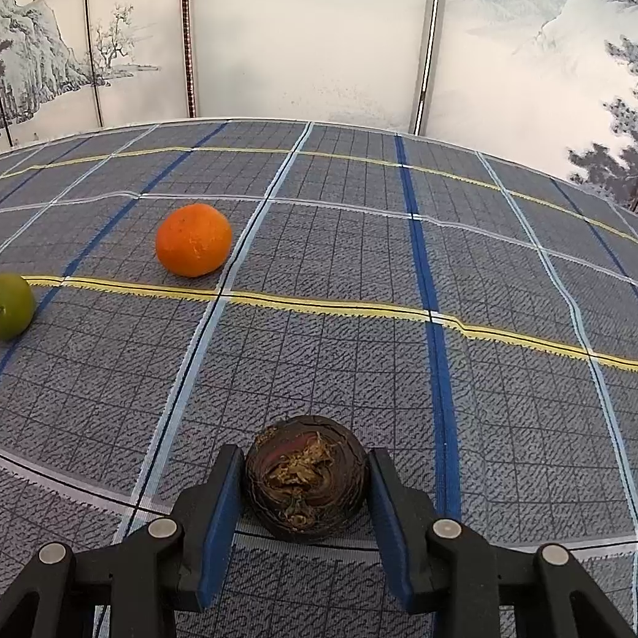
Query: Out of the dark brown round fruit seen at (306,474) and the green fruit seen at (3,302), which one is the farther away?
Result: the green fruit
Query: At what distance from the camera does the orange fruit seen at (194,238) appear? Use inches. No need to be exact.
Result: approximately 7 inches
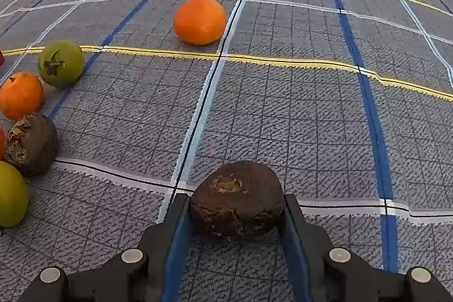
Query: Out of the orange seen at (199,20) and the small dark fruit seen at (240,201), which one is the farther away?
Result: the orange
